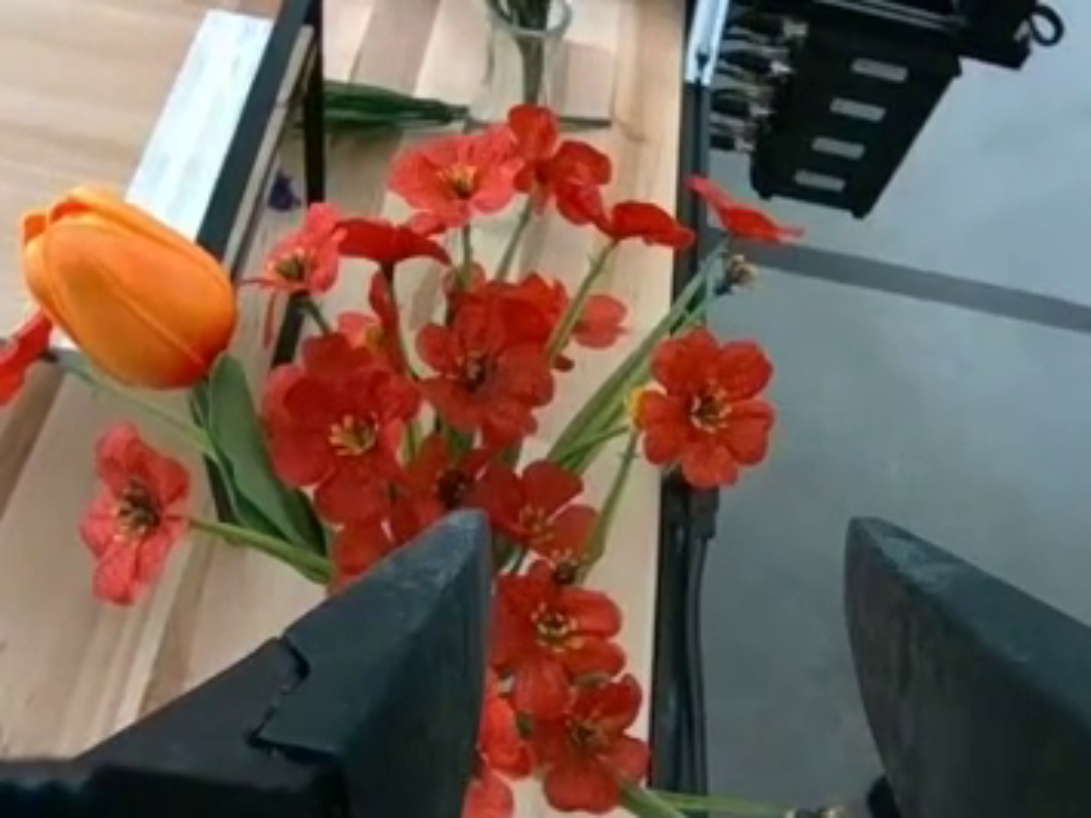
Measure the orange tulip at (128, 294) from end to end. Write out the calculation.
Actual span ≈ 4.4 cm
Endpoints: (22, 224), (217, 353)
Apparent span = √((217 - 22)² + (353 - 224)²) = 234 px
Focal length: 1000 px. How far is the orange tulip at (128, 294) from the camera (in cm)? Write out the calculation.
Distance from the camera = focal length × actual span / apparent span = 1000 × 4.4 / 234 = 18.8 cm
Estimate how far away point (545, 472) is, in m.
0.247
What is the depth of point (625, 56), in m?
0.729
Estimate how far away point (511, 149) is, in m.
0.246
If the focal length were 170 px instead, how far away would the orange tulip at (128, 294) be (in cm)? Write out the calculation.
Distance from the camera = focal length × actual span / apparent span = 170 × 4.4 / 234 = 3.2 cm
